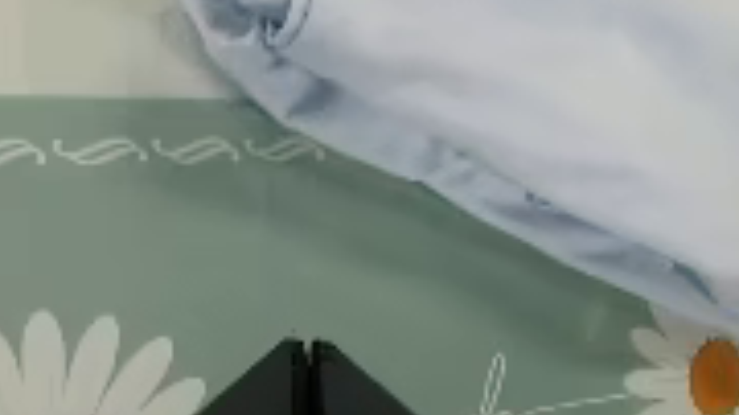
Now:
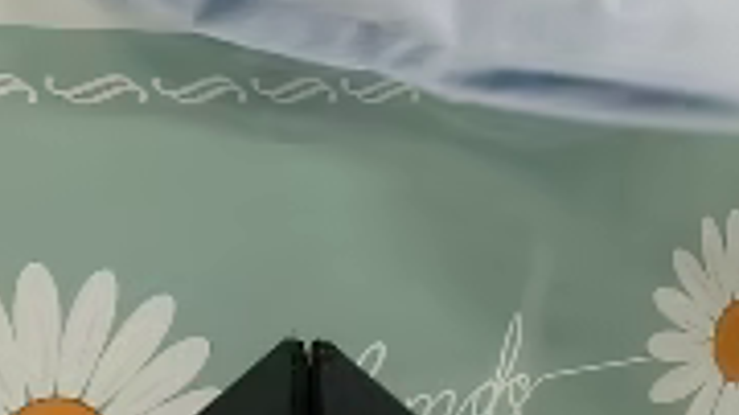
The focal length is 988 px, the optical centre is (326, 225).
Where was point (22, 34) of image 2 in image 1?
[30, 97]
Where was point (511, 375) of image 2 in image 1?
[494, 412]
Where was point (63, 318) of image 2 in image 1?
[68, 361]
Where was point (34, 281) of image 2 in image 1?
[41, 327]
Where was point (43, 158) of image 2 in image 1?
[49, 211]
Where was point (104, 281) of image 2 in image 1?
[107, 326]
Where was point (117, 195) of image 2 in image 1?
[118, 244]
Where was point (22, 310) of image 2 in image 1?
[29, 353]
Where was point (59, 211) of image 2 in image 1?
[64, 260]
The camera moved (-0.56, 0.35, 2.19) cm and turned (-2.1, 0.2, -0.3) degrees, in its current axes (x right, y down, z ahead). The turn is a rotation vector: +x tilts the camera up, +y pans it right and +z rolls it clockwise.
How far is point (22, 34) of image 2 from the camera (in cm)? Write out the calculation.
Same point in image 1: (30, 97)
Lens distortion: small
With the camera's turn undone = (30, 97) rotated by (2.1, -0.2, 0.3) degrees = (25, 58)
Shift in y = 58 − 34 = 24 px
Pixels from centre = 58 − 225 = -167 px
Depth = (focal length × move down − pixels from centre × move ahead) / shift = (988 × 0.35 − (-167) × 2.19) / 24 = (345.8 − (-365.73)) / 24 = 711.53 / 24 = 29.6 cm
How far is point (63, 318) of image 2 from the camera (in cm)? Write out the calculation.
Same point in image 1: (68, 361)
Lens distortion: small
With the camera's turn undone = (68, 361) rotated by (2.1, -0.2, 0.3) degrees = (65, 323)
Shift in y = 323 − 318 = 5 px, too small to triangulate
Estimated depth ≈ 30.2 cm
